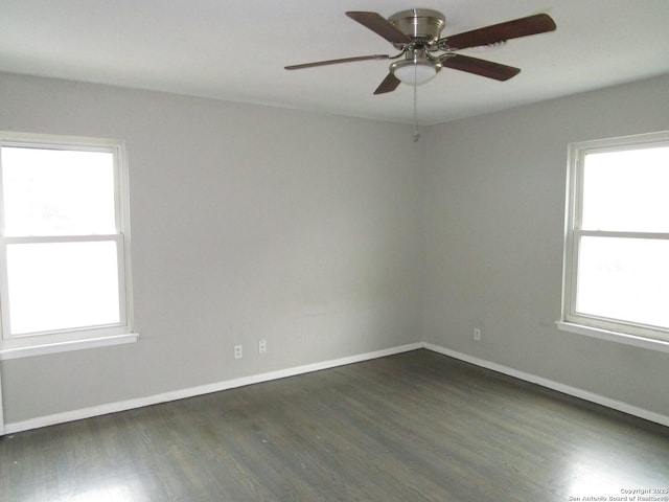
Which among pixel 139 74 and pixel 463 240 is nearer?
pixel 139 74

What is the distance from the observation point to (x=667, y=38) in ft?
7.89

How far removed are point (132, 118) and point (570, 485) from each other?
3.74 m

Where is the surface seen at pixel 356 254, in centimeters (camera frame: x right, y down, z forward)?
(23, 4, 456)

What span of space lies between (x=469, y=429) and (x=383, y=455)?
73 cm

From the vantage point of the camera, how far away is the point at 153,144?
3.45m

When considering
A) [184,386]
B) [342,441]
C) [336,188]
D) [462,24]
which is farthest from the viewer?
[336,188]

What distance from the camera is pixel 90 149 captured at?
131 inches

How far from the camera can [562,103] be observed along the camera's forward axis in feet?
12.1

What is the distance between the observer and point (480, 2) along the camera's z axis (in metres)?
2.00

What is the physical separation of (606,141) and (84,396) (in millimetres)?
4401

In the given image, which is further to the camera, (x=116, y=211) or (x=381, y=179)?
(x=381, y=179)

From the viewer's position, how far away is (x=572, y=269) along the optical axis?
375 centimetres

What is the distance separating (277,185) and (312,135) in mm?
601

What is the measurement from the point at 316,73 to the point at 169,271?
6.19 feet

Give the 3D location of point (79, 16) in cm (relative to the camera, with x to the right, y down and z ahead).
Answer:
(-122, -112, 214)

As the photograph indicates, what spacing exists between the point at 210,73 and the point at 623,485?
11.6 feet

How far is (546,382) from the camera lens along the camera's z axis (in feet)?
12.8

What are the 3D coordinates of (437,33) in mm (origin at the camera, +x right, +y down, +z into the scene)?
(494, -1041, 2148)

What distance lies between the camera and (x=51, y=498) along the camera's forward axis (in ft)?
7.77

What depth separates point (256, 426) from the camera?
3197 millimetres

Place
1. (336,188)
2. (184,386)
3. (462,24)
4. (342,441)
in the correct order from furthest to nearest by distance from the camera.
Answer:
1. (336,188)
2. (184,386)
3. (342,441)
4. (462,24)

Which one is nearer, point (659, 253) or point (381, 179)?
point (659, 253)
